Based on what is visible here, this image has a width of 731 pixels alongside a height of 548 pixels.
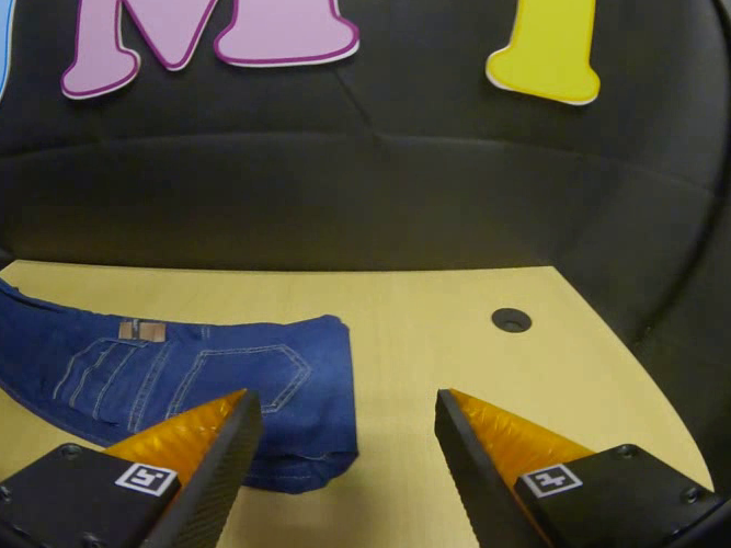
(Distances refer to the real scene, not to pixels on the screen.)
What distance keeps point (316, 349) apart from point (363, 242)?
19.5 cm

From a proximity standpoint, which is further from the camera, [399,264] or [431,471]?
[399,264]

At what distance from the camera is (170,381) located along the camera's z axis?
0.306 meters

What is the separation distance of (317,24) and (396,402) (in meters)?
0.446

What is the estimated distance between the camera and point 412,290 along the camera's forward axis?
49.3 centimetres

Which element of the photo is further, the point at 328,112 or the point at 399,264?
the point at 399,264

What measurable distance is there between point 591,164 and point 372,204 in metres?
0.329

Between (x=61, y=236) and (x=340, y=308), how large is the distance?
1.642 ft

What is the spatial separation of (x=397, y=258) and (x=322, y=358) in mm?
226

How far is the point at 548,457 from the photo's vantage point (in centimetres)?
8.5

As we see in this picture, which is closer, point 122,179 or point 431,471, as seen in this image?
point 431,471

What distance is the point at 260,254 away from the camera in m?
0.493

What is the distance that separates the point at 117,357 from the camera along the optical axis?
12.53 inches

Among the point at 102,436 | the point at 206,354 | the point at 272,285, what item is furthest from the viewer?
the point at 272,285

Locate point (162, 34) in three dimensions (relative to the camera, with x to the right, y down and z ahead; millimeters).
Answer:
(-220, -294, 249)

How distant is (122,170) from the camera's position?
361mm

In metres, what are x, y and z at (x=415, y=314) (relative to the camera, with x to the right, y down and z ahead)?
(0.065, 0.059, 0.447)

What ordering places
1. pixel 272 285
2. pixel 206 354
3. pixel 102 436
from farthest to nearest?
1. pixel 272 285
2. pixel 206 354
3. pixel 102 436

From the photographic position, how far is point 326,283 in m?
0.506

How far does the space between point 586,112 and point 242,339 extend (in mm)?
541

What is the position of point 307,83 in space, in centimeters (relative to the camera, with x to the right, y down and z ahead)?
(-6.0, -23.1, 32.2)

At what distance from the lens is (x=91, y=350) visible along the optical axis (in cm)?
31.7

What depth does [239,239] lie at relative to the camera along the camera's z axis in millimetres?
468
